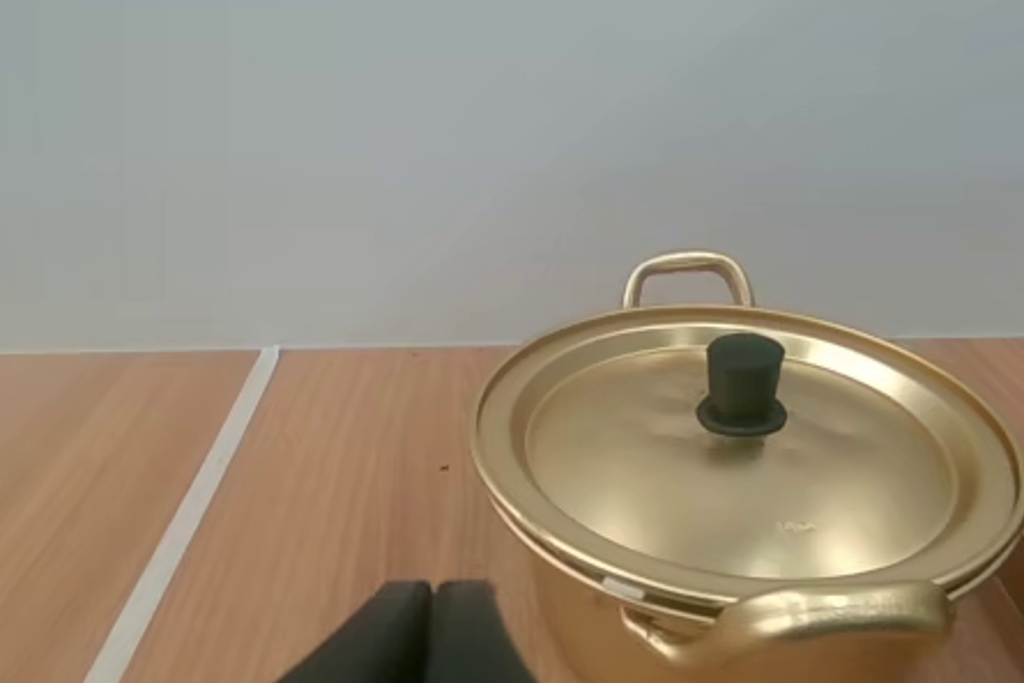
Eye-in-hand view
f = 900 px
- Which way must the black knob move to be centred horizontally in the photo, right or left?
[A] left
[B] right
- A
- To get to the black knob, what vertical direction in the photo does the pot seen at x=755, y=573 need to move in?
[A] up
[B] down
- A
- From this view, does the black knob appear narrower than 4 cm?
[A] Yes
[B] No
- A
